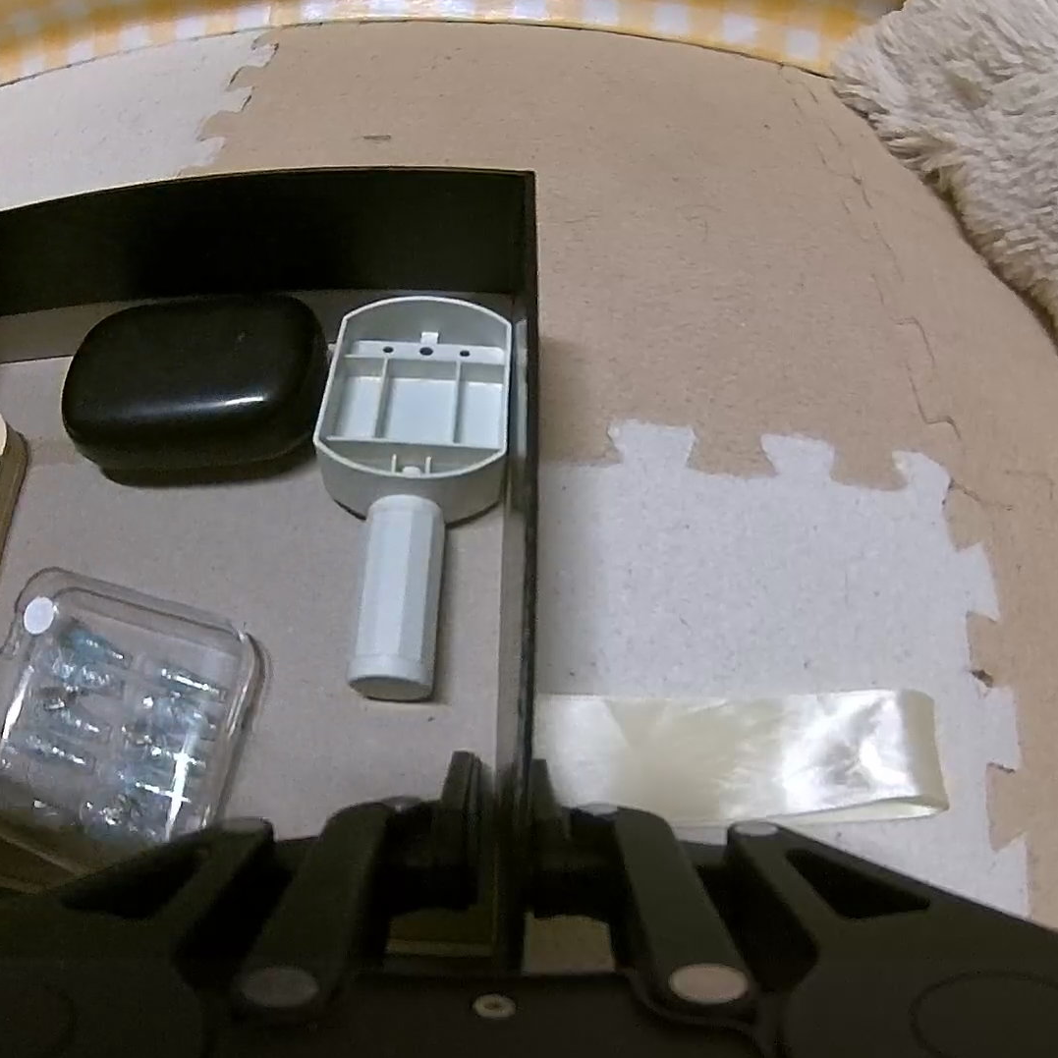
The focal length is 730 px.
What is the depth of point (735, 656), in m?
0.188
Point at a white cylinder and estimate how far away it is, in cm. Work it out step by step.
Pixel: (404, 545)
Opposite edges: (359, 594), (438, 600)
Span in the image = sqrt((438 - 359)^2 + (600 - 594)^2) = 79 px
Physical span: about 1.9 cm
Depth = focal length * physical span / span in the image = 730 * 1.9 / 79 = 17.6 cm
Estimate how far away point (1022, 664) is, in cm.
19.0
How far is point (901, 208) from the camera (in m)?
0.269
